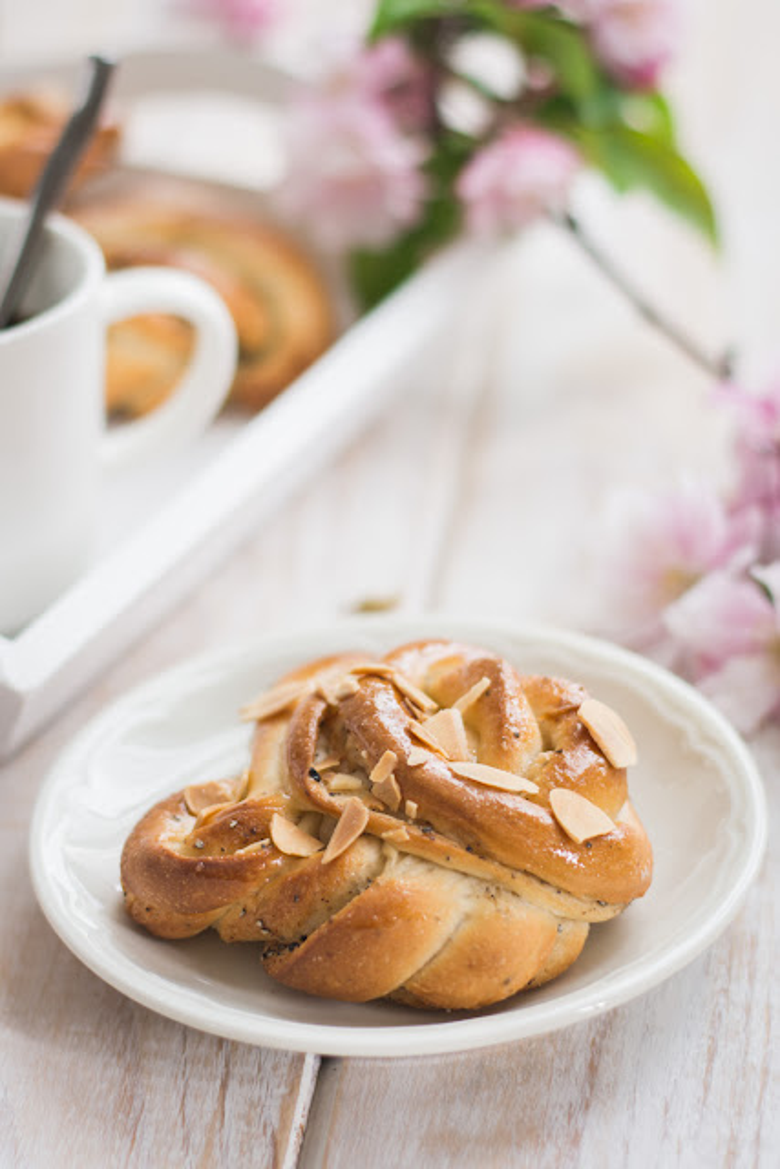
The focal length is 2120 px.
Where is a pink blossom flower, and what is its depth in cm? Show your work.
Location: (665, 558)
Opposite edges: (614, 634), (711, 490)
Span in pixels = √((711 − 614)² + (634 − 490)²) = 174 px
Actual span ≈ 5.0 cm
Depth = focal length × actual span ÷ span in pixels = 2120 × 5.0 ÷ 174 = 60.9 cm
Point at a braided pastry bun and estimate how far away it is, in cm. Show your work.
Location: (404, 831)
Opposite edges: (123, 868), (627, 802)
Span in pixels = √((627 − 123)² + (868 − 802)²) = 508 px
Actual span ≈ 10.9 cm
Depth = focal length × actual span ÷ span in pixels = 2120 × 10.9 ÷ 508 = 45.5 cm
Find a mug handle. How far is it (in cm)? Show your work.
Location: (198, 373)
Opposite edges: (167, 452), (178, 273)
Span in pixels = √((178 − 167)² + (452 − 273)²) = 179 px
Actual span ≈ 5.4 cm
Depth = focal length × actual span ÷ span in pixels = 2120 × 5.4 ÷ 179 = 64.0 cm
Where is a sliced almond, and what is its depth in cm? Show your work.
Location: (494, 777)
Opposite edges: (450, 766), (537, 788)
Span in pixels = √((537 − 450)² + (788 − 766)²) = 90 px
Actual span ≈ 2.0 cm
Depth = focal length × actual span ÷ span in pixels = 2120 × 2.0 ÷ 90 = 47.1 cm
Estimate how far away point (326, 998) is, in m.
0.45
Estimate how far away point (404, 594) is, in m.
0.64
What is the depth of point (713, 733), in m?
0.51
